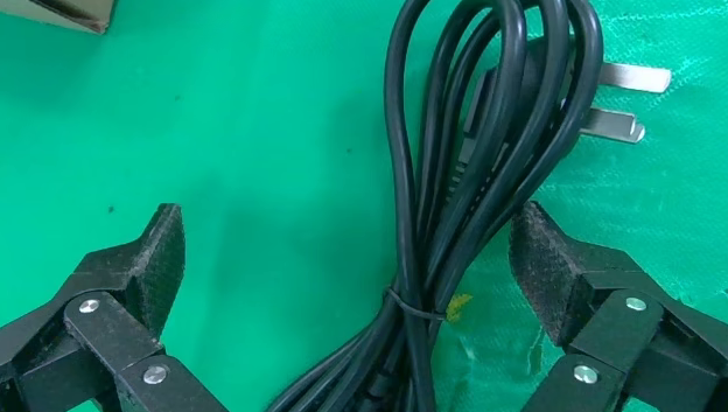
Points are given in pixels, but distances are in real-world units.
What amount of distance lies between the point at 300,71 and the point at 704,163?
142 mm

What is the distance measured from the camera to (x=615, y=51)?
177mm

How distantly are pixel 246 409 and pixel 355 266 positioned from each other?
7.6 cm

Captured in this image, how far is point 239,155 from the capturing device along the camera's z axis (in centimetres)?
20.4

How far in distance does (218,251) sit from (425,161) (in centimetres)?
9.3

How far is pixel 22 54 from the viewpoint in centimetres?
22.3

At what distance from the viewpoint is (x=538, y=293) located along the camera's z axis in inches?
5.72

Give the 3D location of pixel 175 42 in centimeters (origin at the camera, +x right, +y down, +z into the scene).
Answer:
(-8.0, -7.0, 20.7)

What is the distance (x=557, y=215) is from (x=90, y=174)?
0.636 feet

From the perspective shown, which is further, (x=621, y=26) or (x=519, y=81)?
(x=621, y=26)

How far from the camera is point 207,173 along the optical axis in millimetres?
207

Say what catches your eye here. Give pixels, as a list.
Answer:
- cable [474,130]

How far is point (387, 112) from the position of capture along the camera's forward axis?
0.578ft

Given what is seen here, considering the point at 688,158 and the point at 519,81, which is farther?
the point at 688,158

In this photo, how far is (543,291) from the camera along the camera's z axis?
0.14 metres

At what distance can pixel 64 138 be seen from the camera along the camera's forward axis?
0.720 ft

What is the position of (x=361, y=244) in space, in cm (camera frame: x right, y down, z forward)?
(-0.2, 1.5, 19.6)

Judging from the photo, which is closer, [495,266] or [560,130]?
[560,130]
